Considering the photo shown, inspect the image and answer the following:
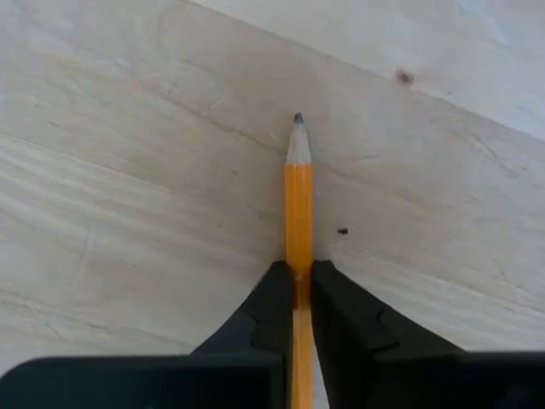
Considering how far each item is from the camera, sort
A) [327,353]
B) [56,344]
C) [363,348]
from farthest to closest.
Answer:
[56,344] → [327,353] → [363,348]

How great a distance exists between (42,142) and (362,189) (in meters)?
0.085

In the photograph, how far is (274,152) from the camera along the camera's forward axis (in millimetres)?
96

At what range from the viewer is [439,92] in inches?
3.68

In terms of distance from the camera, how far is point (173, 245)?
10.1 centimetres

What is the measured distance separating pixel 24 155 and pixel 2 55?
0.96 inches

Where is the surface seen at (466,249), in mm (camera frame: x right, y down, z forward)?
(54, 13, 104)

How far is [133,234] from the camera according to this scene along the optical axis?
0.100 m

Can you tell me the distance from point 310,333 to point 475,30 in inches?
3.49

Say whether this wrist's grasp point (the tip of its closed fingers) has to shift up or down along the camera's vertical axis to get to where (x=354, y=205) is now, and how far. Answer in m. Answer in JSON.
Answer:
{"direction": "up", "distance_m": 0.020}

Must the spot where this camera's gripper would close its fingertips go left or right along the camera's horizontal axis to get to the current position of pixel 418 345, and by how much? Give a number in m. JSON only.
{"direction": "right", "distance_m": 0.017}

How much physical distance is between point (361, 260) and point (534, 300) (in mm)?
54

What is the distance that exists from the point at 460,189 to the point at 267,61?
0.200 ft

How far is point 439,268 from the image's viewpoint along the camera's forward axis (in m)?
0.106

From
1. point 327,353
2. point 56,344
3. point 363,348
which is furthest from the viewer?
point 56,344

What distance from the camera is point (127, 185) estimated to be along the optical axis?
96mm

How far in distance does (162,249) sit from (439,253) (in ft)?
0.255

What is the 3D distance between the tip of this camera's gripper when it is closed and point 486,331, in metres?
0.060

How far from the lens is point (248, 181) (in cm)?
9.7

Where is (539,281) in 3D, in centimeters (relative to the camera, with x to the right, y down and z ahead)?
(7.8, 2.2, 10.8)

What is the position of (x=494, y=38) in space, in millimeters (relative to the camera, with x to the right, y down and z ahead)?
(54, -41, 91)

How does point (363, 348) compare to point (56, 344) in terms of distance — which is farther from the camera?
point (56, 344)

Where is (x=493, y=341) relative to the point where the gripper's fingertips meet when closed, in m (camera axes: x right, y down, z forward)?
(0.060, 0.021, 0.003)

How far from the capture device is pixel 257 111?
93 mm

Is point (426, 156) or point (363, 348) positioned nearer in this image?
point (363, 348)

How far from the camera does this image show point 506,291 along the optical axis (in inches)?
4.26
